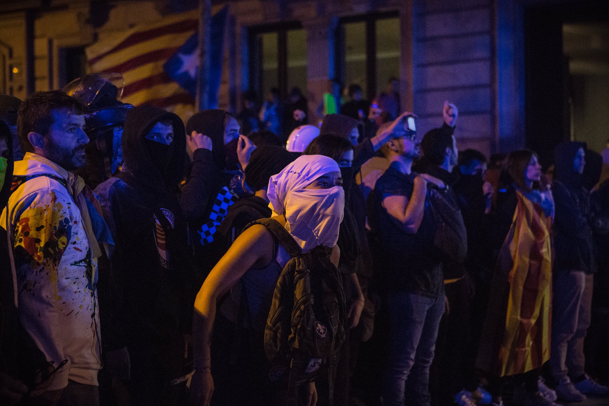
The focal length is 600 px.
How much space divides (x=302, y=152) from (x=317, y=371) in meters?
2.33

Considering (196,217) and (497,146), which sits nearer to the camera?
(196,217)

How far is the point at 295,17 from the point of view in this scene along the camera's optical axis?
12.5 m

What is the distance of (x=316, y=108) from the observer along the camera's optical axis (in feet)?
40.0

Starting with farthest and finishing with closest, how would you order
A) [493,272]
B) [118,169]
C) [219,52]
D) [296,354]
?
[219,52] > [493,272] > [118,169] > [296,354]

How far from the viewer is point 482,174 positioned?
5902 mm

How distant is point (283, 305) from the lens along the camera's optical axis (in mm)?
2404

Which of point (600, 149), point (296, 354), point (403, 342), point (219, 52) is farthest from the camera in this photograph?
point (600, 149)

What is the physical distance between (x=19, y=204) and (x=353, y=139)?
284 cm

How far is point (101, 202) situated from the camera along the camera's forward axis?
2.82 m

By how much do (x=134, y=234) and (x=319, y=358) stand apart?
1081 millimetres

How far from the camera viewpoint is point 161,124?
3088mm

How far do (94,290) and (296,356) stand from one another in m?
0.85

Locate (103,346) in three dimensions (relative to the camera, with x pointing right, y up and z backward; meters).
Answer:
(-0.89, -0.64, -2.66)

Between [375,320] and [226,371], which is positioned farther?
[375,320]

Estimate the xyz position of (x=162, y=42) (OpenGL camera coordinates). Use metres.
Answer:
(-2.16, 2.45, -9.16)

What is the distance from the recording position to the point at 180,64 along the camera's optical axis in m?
9.42

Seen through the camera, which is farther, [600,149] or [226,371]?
[600,149]

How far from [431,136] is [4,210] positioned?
3330 millimetres

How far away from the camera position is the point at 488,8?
35.1ft

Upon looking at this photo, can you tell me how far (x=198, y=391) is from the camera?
7.75 feet

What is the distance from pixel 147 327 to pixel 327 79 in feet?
32.8

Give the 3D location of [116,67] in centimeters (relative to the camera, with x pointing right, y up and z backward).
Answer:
(-289, 209, -925)
